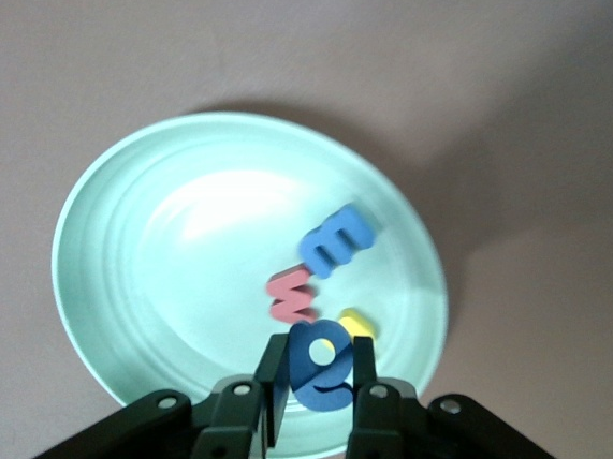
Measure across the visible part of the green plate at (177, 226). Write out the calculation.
Real span ≈ 18.8 cm
Edges: (53, 263), (433, 247)
Span in the image = √((433 − 53)² + (263 − 247)²) = 380 px
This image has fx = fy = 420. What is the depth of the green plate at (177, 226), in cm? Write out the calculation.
Distance from the camera = focal length × real span / span in the image = 420 × 18.8 / 380 = 20.8 cm
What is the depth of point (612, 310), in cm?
21.9
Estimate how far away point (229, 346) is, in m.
0.244
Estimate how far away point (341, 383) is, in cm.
14.9
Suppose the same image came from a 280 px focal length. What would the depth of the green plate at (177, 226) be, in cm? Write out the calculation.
Distance from the camera = focal length × real span / span in the image = 280 × 18.8 / 380 = 13.9 cm
